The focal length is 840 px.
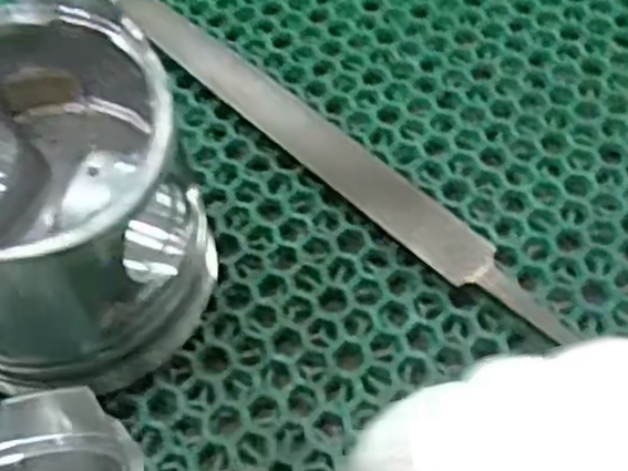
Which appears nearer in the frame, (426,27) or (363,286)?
(363,286)

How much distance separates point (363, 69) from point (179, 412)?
154mm

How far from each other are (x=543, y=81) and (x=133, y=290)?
18.1cm

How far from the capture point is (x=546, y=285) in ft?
0.903

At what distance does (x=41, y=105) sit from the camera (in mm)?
272

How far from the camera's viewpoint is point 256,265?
0.285m

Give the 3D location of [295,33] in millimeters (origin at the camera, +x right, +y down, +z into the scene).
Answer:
(-8, -83, 349)

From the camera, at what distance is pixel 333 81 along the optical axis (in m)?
0.331

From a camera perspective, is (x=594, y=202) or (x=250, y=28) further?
(x=250, y=28)

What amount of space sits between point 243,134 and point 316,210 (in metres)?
0.045

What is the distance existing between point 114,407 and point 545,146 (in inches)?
6.87

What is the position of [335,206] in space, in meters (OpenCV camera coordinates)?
(0.007, -0.010, 0.297)

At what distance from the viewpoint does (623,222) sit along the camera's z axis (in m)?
0.286

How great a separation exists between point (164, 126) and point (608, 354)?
125 mm

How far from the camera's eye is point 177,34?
345 millimetres

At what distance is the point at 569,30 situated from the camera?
0.338m

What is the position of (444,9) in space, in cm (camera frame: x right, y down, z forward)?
(5.4, -9.4, 35.0)

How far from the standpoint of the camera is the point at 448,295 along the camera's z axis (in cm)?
27.3

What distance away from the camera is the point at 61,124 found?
27.9 cm

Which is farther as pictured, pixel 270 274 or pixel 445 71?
pixel 445 71

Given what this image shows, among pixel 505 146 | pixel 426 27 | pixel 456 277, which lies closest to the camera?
pixel 456 277

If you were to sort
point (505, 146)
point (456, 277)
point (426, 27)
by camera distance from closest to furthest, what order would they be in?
point (456, 277) < point (505, 146) < point (426, 27)

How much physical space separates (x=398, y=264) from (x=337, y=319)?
0.095 feet
